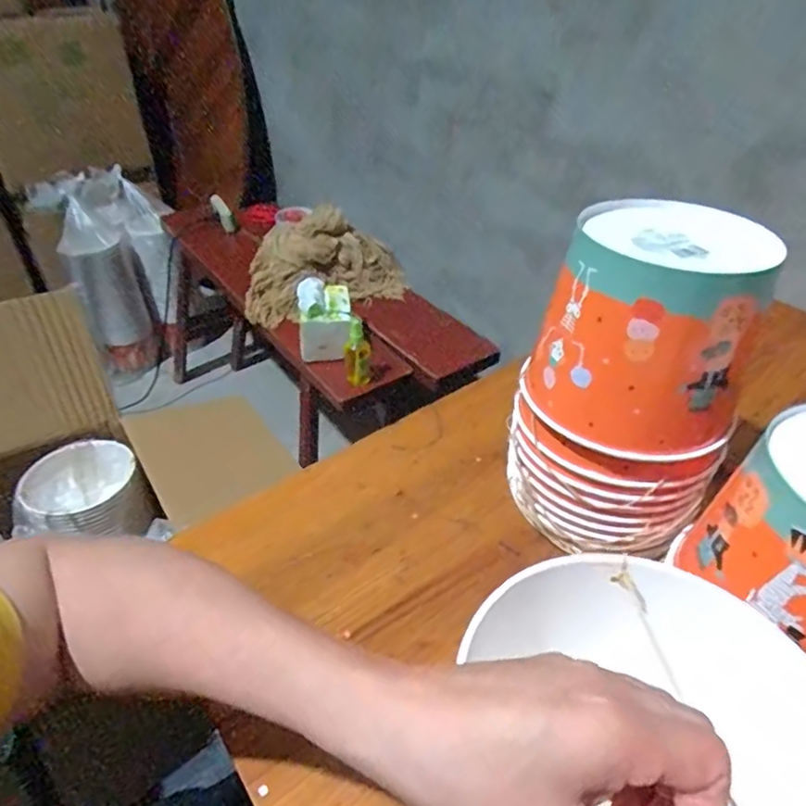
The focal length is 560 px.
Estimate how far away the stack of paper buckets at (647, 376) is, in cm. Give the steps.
Edges: (678, 200), (573, 553)
True size: about 28.5 cm
Size in pixels = sqrt((678 - 573)^2 + (553 - 200)^2) = 368 px
Distance = focal length * true size / size in pixels = 560 * 28.5 / 368 = 43.4 cm
